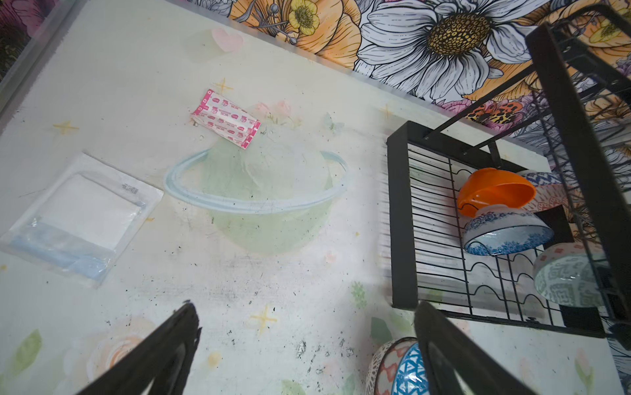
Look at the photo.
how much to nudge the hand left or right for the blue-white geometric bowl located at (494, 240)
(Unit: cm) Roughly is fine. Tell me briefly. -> 33cm to the right or so.
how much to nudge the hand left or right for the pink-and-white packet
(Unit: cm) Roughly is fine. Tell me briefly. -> 13cm to the left or so.
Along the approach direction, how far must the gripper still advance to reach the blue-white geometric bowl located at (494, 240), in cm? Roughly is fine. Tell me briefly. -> Roughly 25cm ahead of the tips.
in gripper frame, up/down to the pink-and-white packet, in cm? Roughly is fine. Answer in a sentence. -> Moving 3cm up aligns it.
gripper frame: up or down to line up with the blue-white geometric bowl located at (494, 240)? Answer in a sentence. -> Move the gripper down.
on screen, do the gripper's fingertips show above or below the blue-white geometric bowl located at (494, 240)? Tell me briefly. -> In the image, the gripper's fingertips are below the blue-white geometric bowl located at (494, 240).
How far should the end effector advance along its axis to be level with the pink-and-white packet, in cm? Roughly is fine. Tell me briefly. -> 29cm more.
